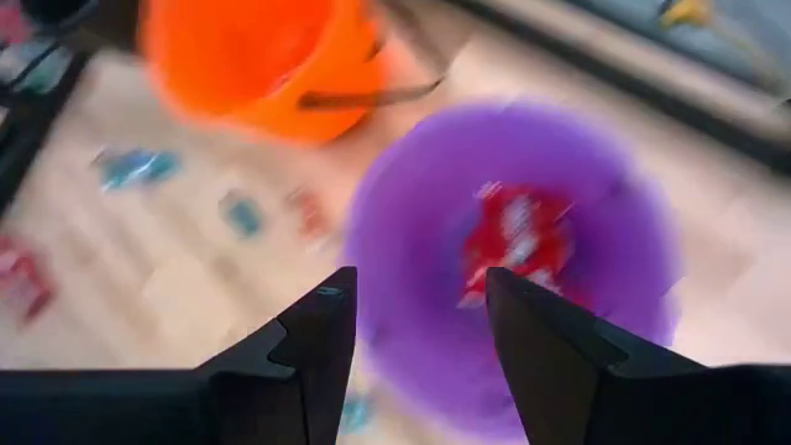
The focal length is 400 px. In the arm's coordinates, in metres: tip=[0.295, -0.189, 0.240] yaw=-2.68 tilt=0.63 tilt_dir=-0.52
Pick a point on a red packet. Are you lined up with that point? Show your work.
Red packet: pixel (520, 236)
Where the gripper would land if lowered straight down: (516, 283)
Offset right in the image ≈ 0.008 m
Offset up in the image ≈ 0.034 m
Image right, in the arm's axes = (cos(yaw), sin(yaw)) = (cos(-2.68), sin(-2.68)) = (-0.895, -0.445)
Image up, in the arm's axes = (-sin(yaw), cos(yaw)) = (0.445, -0.895)
Move = offset right × image right + offset up × image up = 0.008 × (-0.895, -0.445) + 0.034 × (0.445, -0.895) = (0.008, -0.034) m
Goal = tip + move = (0.295, -0.189) + (0.008, -0.034) = (0.303, -0.223) m
Distance to move = √(0.008² + (-0.034)²) = 0.035 m
Lined up (within 0.02 m)? 0.035 ≥ 0.02, so no
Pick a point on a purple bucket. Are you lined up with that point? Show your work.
Purple bucket: pixel (514, 144)
Where the gripper would land if lowered straight down: (516, 283)
Offset right in the image ≈ 0.011 m
Offset up in the image ≈ 0.086 m
Image right, in the arm's axes = (cos(yaw), sin(yaw)) = (cos(-2.68), sin(-2.68)) = (-0.895, -0.445)
Image up, in the arm's axes = (-sin(yaw), cos(yaw)) = (0.445, -0.895)
Move = offset right × image right + offset up × image up = 0.011 × (-0.895, -0.445) + 0.086 × (0.445, -0.895) = (0.028, -0.082) m
Goal = tip + move = (0.295, -0.189) + (0.028, -0.082) = (0.323, -0.271) m
Distance to move = √(0.028² + (-0.082)²) = 0.087 m
Lined up (within 0.02 m)? 0.087 ≥ 0.02, so no
